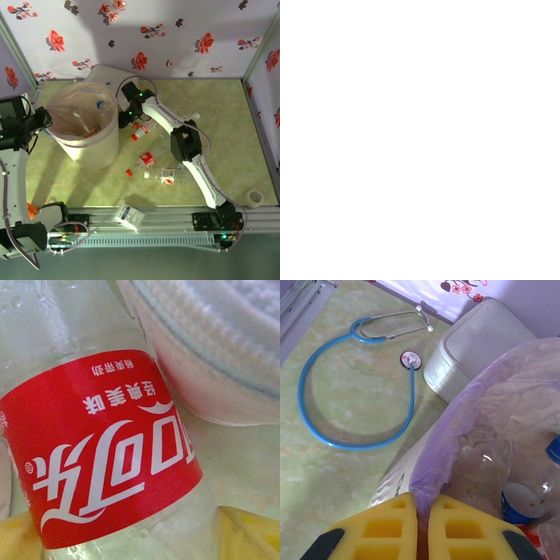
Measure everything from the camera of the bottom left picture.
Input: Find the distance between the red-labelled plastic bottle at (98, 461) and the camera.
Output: about 6.5 centimeters
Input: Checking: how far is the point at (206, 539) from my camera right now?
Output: about 7.3 centimeters
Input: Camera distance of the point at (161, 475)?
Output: about 6.9 centimeters
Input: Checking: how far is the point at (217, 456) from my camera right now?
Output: about 11.7 centimeters
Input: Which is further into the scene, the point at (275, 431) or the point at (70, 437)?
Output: the point at (275, 431)
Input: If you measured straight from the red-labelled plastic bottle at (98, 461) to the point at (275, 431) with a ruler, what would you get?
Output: about 8.7 centimeters
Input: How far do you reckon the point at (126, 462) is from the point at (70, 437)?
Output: about 1.6 centimeters
